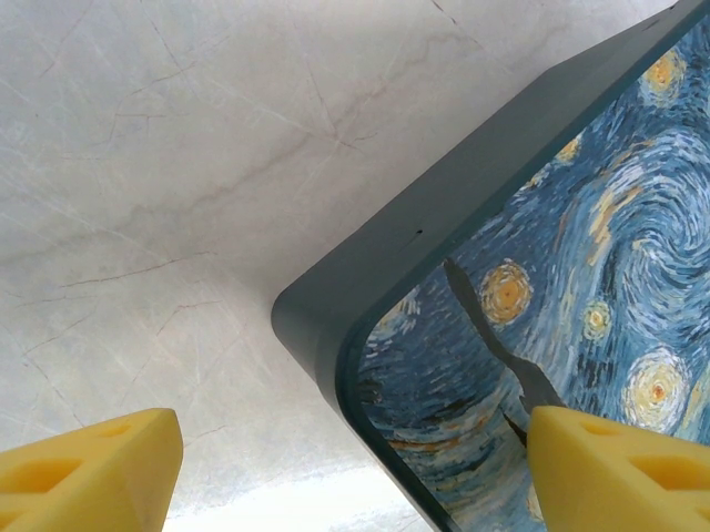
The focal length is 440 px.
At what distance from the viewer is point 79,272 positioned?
0.413 feet

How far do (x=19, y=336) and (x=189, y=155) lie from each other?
7.1cm

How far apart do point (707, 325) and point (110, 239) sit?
0.167 meters

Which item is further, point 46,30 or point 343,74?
point 343,74

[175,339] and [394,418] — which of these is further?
[175,339]

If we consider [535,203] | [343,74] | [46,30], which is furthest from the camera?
[343,74]

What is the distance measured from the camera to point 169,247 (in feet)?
0.441

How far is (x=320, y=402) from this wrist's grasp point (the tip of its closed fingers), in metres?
0.063

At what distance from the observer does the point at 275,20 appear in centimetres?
14.4

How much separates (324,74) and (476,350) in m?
0.111

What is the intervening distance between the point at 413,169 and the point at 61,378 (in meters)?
0.134

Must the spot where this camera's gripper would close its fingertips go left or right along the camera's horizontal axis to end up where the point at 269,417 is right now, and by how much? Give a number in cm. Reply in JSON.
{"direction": "left", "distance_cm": 2.8}

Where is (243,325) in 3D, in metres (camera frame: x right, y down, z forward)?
(-0.035, 0.019, 0.143)

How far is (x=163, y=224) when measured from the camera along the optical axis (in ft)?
0.439

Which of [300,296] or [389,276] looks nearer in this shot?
[389,276]

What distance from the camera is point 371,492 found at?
6.38 inches

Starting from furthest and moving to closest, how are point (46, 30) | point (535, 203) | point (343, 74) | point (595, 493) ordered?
point (343, 74)
point (46, 30)
point (535, 203)
point (595, 493)

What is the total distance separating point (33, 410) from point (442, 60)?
0.593ft

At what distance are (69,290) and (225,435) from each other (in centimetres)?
6.5

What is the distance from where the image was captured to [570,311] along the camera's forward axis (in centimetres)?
9.6

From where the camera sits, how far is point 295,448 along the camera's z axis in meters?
0.151

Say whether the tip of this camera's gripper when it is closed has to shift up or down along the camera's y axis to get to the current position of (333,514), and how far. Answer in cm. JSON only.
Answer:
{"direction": "down", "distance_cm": 5.5}

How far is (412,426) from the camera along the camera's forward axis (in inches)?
3.26

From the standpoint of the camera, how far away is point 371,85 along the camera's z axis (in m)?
0.157

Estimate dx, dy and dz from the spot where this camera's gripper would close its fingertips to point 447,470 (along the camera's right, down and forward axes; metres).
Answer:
(0.019, 0.005, -0.007)

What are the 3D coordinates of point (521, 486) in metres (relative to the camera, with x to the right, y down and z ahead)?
(0.038, 0.047, 0.094)

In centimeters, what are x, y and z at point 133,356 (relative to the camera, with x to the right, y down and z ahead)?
(-6.5, 2.7, 13.2)
